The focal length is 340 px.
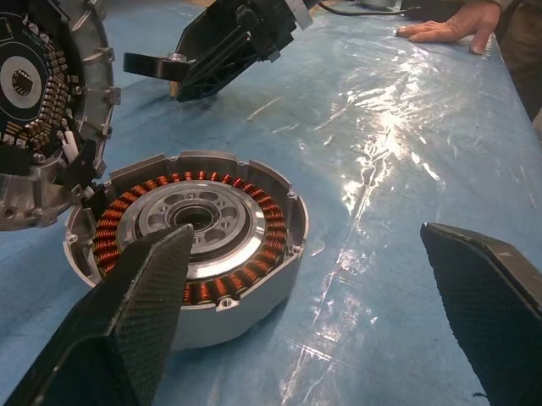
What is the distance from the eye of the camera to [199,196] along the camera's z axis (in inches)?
5.82

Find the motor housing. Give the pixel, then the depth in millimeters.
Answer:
(203, 245), 126 millimeters

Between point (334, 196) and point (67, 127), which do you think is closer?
point (67, 127)

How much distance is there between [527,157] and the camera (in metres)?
0.290

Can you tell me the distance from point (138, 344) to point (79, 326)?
0.012 metres

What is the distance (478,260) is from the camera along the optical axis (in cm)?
7.6

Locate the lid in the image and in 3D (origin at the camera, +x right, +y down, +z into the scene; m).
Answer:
(47, 102), at (-0.075, -0.035, 0.112)

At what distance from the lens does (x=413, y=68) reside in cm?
44.4

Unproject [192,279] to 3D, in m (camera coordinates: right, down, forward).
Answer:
(-0.027, 0.025, 0.117)

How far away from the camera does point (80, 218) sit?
131 millimetres

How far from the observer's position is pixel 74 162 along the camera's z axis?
0.125 m

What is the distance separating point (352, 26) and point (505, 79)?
0.280m

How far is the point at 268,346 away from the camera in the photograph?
0.142 m

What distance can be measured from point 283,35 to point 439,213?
175 millimetres

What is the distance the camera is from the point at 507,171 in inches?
10.65

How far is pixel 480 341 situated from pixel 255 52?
0.245 metres

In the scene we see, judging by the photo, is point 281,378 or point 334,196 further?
point 334,196

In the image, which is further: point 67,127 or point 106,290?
point 67,127

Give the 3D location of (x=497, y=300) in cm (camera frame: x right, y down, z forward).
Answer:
(4.8, 2.0, 7.0)
